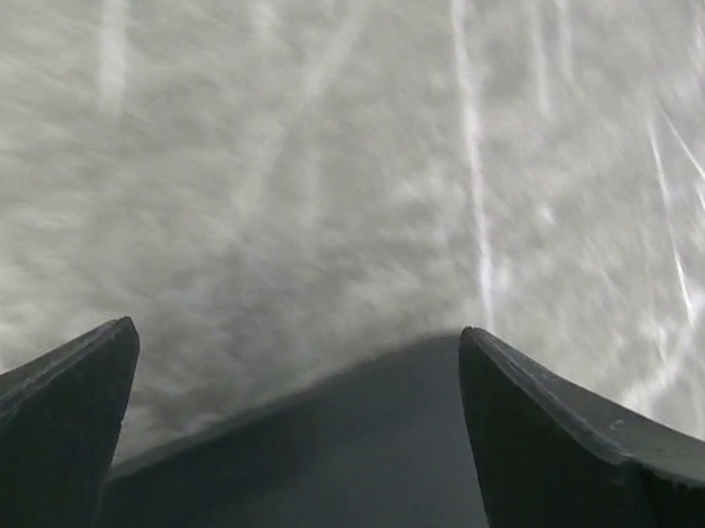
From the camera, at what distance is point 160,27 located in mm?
217

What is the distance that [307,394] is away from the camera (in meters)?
0.215

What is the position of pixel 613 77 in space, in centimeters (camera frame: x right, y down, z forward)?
(13.0, -9.3, 31.1)

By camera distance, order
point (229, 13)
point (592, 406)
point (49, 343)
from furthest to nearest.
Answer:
1. point (229, 13)
2. point (49, 343)
3. point (592, 406)

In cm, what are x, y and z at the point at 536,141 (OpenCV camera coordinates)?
(8.3, -5.5, 28.2)

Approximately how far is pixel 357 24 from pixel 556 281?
13.9 centimetres

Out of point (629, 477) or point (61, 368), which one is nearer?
point (629, 477)

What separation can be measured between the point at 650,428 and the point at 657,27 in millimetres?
309

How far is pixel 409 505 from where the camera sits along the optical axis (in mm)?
198

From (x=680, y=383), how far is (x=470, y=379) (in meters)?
0.203

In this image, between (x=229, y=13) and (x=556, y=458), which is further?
(x=229, y=13)

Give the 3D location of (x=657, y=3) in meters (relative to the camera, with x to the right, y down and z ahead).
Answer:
(0.163, -0.140, 0.336)

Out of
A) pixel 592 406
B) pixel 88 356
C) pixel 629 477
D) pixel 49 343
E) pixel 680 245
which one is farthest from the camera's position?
pixel 680 245

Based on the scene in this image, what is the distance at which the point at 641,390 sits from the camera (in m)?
0.282

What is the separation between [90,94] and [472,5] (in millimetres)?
173

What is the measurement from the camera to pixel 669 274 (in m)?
0.303

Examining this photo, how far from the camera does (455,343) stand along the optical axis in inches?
8.93

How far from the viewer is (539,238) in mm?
273

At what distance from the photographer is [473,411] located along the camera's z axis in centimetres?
13.4

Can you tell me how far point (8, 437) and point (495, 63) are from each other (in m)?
0.253

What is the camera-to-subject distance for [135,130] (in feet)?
0.680

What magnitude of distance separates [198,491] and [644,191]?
24.7 centimetres

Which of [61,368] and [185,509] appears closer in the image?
[61,368]
